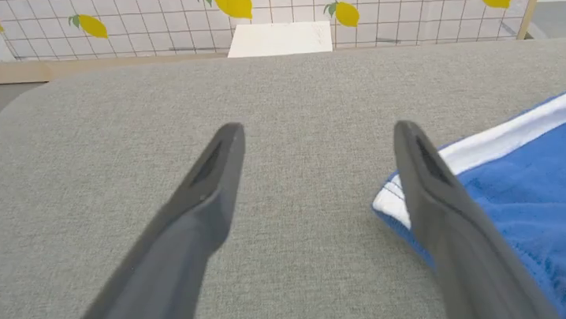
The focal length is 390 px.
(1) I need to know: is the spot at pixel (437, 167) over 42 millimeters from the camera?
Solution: yep
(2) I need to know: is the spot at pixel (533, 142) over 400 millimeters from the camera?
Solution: nope
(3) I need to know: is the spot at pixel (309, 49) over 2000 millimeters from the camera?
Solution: nope
